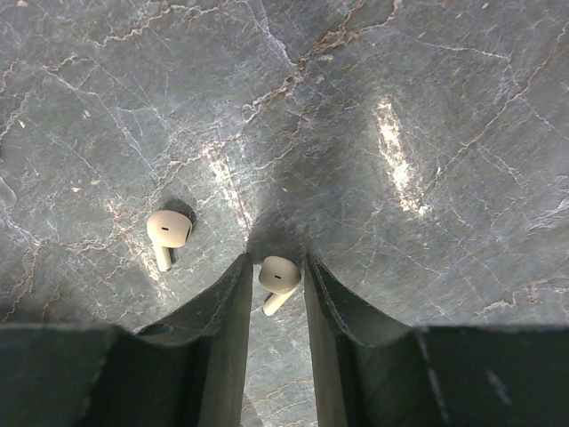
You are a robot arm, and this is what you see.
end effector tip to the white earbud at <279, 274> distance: 0.5 cm
